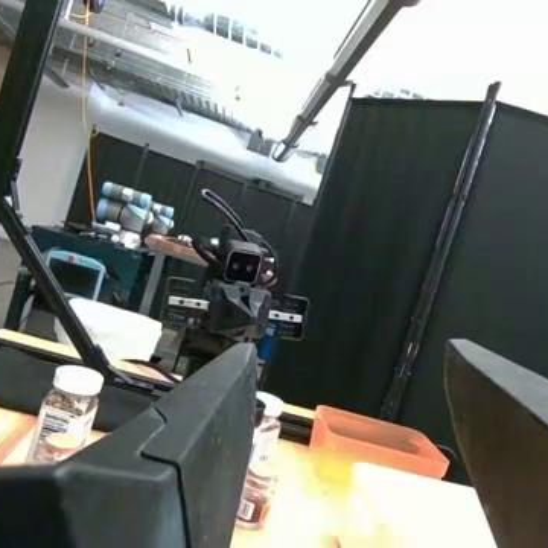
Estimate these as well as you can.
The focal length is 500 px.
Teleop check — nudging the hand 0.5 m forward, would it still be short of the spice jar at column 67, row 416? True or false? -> False
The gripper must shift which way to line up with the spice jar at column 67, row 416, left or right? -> Left
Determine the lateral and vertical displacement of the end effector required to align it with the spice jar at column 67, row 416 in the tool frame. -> Left by 0.227 m; down by 0.227 m
